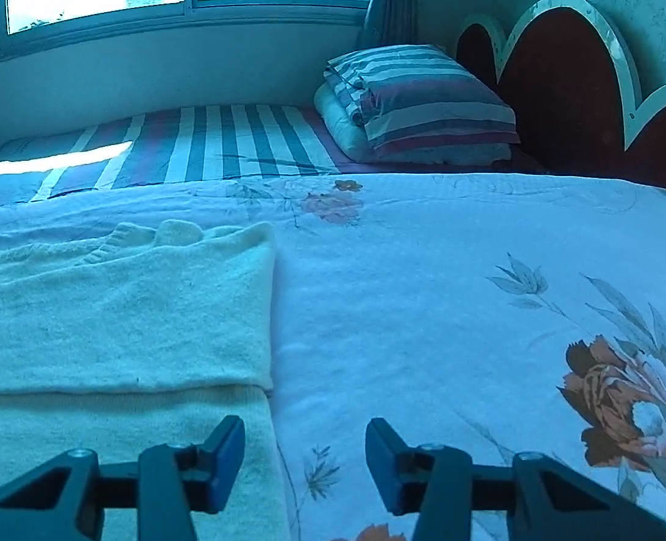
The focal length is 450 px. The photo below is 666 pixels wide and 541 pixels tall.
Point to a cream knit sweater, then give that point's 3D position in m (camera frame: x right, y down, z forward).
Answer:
[61, 321], at (-0.187, 0.032, 0.274)

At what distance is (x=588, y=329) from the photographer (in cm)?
31.0

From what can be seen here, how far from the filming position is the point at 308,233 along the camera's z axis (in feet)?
1.31

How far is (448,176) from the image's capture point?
532 mm

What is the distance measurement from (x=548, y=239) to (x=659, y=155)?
86.9 centimetres

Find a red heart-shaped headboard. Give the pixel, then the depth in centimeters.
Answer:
(591, 95), 115.3 centimeters

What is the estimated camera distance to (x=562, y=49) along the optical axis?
1224 mm

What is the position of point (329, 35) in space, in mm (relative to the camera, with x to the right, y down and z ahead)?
(-4, -1025, 1793)

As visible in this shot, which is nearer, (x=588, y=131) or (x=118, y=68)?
(x=588, y=131)

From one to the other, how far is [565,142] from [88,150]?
1623 millimetres

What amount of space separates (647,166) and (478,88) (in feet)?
1.84

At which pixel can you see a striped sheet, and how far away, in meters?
(208, 145), 1.437 meters

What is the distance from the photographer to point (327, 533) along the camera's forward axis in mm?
179

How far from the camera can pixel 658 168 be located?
3.101ft

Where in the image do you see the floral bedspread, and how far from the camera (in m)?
[439,321], 0.307 m

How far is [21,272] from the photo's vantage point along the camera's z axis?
1.049 ft

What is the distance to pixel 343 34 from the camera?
1800 mm

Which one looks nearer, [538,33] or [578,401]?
[578,401]

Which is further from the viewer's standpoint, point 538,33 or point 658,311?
point 538,33

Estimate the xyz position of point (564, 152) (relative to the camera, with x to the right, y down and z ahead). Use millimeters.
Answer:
(750, -398, 1310)

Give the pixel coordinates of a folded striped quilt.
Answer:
(414, 102)

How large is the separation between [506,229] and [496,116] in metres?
1.01
